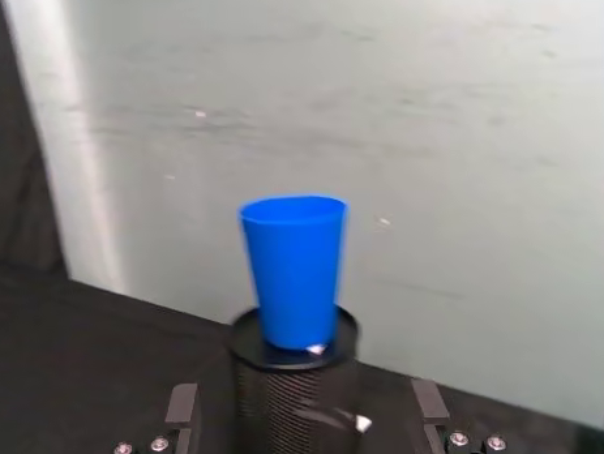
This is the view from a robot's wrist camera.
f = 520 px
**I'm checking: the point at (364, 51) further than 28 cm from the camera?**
yes

